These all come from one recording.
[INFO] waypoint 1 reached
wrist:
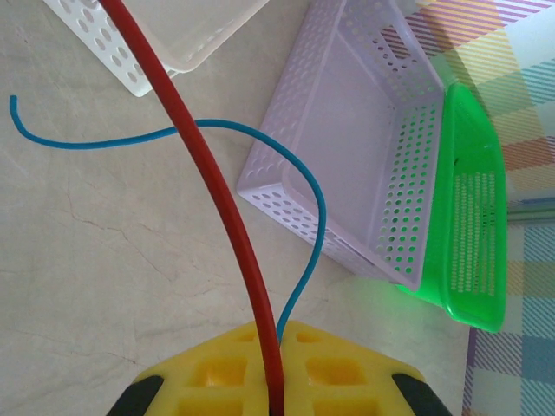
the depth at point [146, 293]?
Point [146, 293] appears at a camera distance of 10.8 in.
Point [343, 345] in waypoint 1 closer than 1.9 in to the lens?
no
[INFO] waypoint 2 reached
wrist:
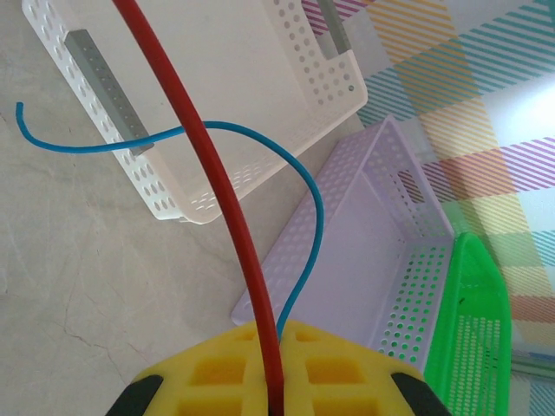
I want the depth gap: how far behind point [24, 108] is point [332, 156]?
Taking point [24, 108] as the reference, point [332, 156] is farther away by 8.9 in.
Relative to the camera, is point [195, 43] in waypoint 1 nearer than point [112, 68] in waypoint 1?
no
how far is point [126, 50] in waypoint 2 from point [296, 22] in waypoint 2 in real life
Between point [296, 22] in waypoint 2 and point [126, 50] in waypoint 2, the distance is 8.4 in.
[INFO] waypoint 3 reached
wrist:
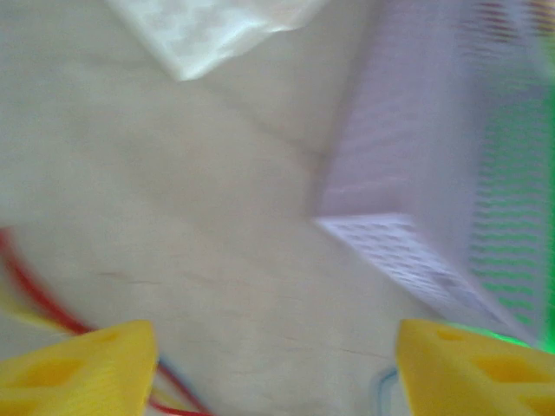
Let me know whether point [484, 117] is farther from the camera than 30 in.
no
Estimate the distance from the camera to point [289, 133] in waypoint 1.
The image puts point [289, 133] in waypoint 1 at a depth of 12.2 in.
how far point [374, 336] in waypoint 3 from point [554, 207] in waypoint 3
The segment joining point [374, 336] in waypoint 3 and point [554, 207] in waypoint 3 has a length of 10.1 in.
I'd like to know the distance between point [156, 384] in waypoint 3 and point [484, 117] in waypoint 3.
A straight line from point [156, 384] in waypoint 3 to point [484, 117] in waypoint 3 would be 19.9 in long.
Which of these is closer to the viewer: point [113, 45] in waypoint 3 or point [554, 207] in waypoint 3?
Of point [113, 45] in waypoint 3 and point [554, 207] in waypoint 3, nearest the camera position is point [113, 45] in waypoint 3.
